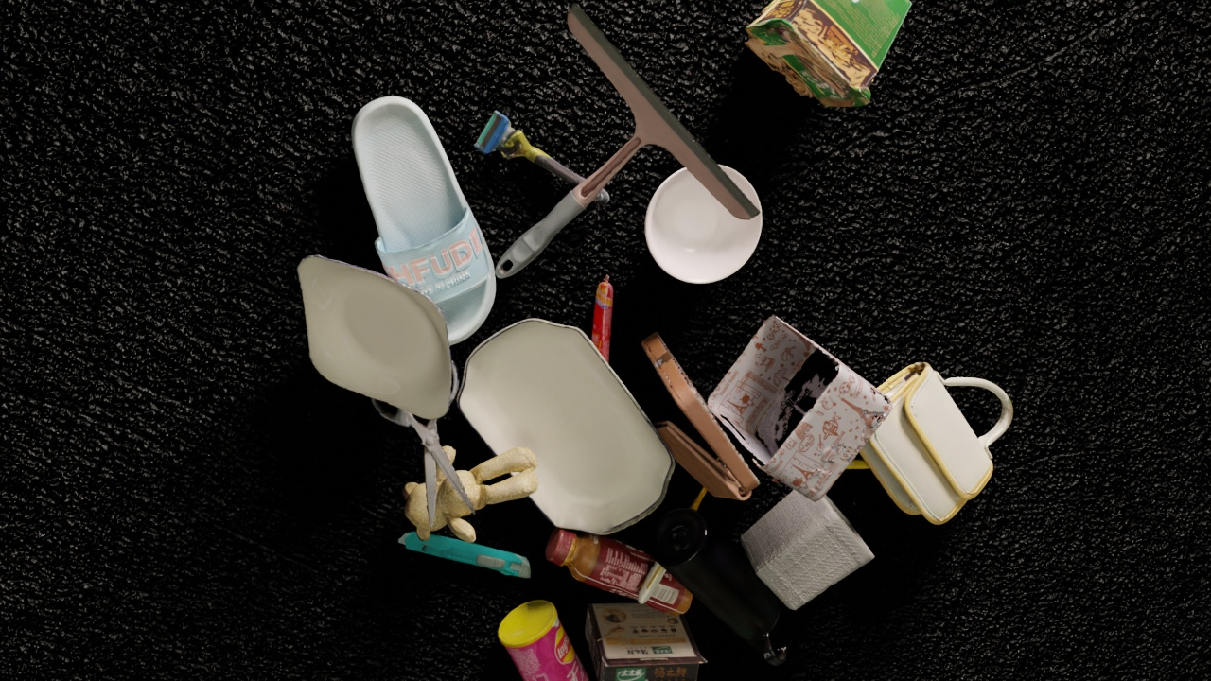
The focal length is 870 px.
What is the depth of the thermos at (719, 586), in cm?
96.9
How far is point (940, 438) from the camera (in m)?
0.96
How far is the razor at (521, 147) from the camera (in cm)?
85.7
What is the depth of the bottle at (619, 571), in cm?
98.9
